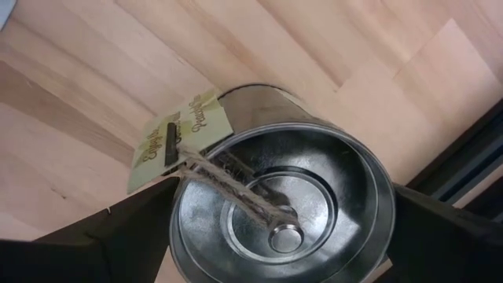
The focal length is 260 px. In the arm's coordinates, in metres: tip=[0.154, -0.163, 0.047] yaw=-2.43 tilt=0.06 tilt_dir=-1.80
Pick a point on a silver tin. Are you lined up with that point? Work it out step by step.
Silver tin: at (283, 189)
Spot straight below the gripper: (274, 186)
Error right in the image ≈ -0.001 m
Error up in the image ≈ 0.010 m
Image right, in the arm's axes = (cos(yaw), sin(yaw)) = (cos(-2.43), sin(-2.43)) = (-0.757, -0.653)
Image up, in the arm's axes = (-sin(yaw), cos(yaw)) = (0.653, -0.757)
Move = error right · image right + error up · image up = -0.001 · (-0.757, -0.653) + 0.010 · (0.653, -0.757) = (0.007, -0.007) m
New position = tip + move = (0.154, -0.163) + (0.007, -0.007) = (0.161, -0.170) m
Distance to move = √(0.007² + (-0.007)²) = 0.010 m
Lined up (within 0.02 m)? 0.010 < 0.02, so yes
